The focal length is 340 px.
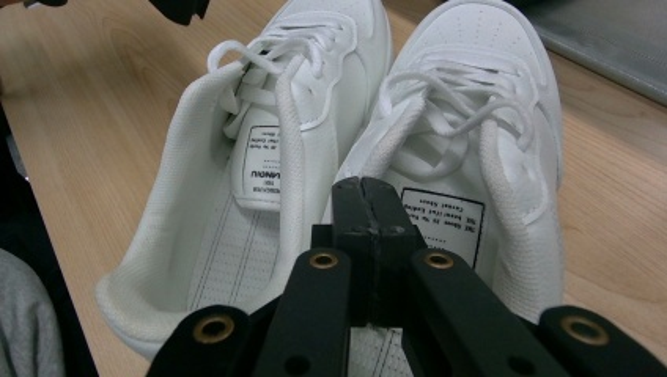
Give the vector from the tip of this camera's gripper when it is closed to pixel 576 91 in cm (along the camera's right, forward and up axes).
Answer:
(15.8, 12.0, 7.3)

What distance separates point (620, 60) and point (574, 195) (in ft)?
0.371

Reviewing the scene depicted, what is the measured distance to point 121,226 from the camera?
23.9 centimetres

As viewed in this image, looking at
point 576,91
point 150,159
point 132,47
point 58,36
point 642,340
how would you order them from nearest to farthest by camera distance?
point 642,340
point 576,91
point 150,159
point 132,47
point 58,36

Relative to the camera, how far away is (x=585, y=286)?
0.574 ft

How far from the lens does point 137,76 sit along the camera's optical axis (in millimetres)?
316

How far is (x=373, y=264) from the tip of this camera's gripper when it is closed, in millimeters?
35

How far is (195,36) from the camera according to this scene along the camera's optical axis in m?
0.330

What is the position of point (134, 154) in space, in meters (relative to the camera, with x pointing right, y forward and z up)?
(-0.157, 0.269, 0.026)

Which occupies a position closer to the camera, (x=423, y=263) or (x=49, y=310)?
(x=423, y=263)

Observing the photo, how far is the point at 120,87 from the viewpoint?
31.2cm

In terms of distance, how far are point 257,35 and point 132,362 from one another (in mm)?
274

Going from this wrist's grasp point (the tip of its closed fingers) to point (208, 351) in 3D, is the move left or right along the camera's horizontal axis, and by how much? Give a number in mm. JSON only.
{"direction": "left", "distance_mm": 28}

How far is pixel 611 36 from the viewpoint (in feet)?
0.802

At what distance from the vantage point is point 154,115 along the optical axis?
287mm

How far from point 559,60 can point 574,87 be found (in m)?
0.027

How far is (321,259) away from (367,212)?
21 mm

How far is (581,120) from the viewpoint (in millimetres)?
222

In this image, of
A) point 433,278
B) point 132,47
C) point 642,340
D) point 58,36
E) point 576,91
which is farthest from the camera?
point 58,36

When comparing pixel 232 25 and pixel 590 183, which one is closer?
pixel 590 183

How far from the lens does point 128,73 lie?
320 mm

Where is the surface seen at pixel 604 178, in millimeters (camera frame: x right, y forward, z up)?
(161, 201, 6)

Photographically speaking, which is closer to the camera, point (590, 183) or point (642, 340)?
point (642, 340)

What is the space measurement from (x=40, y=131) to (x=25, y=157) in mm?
28

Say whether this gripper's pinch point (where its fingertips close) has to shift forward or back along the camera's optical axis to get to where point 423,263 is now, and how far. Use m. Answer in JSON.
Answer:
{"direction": "back", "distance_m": 0.039}

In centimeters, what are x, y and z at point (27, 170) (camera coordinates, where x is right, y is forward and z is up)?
(-25.2, 28.1, 1.5)

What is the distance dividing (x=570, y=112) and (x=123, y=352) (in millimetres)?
316
